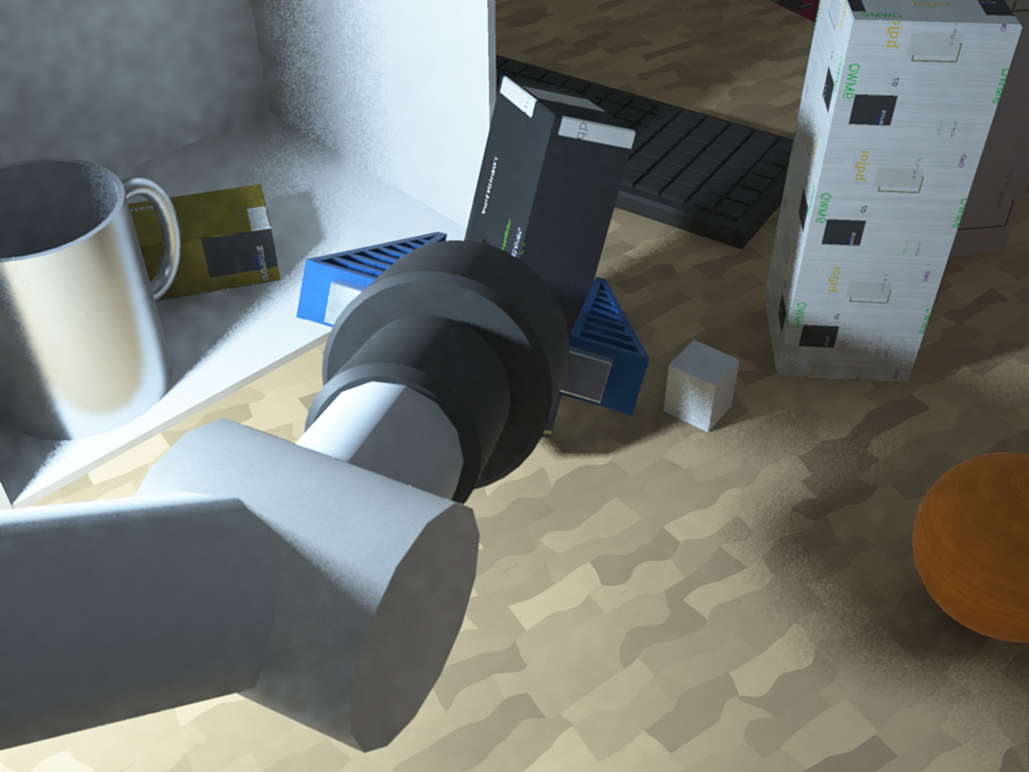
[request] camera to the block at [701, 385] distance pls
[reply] Roughly 553 millimetres
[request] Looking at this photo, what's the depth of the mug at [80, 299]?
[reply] Roughly 509 millimetres
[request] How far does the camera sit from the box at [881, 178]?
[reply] Roughly 515 millimetres
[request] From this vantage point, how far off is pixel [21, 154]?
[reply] Roughly 698 millimetres
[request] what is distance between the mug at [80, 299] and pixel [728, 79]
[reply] Roughly 559 millimetres
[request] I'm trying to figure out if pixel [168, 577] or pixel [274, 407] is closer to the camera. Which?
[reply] Pixel [168, 577]
